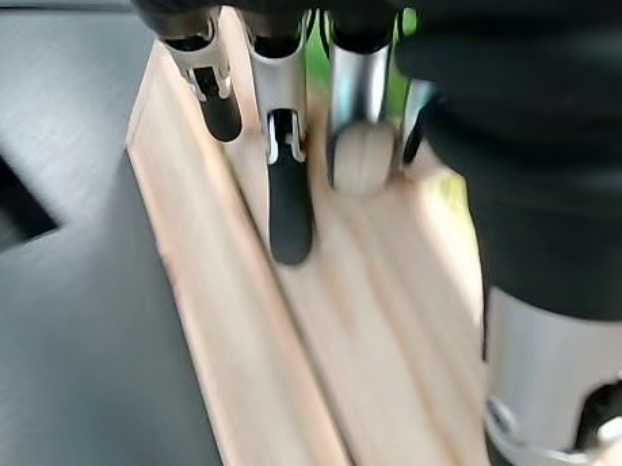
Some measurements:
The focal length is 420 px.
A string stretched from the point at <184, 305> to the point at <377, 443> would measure 129 mm.
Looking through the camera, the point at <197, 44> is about 127 mm away.
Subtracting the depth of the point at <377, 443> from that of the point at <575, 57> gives -90 mm.
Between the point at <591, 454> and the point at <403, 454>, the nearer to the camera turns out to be the point at <591, 454>.
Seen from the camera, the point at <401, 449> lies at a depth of 129 mm.
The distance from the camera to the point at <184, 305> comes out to 224 mm.
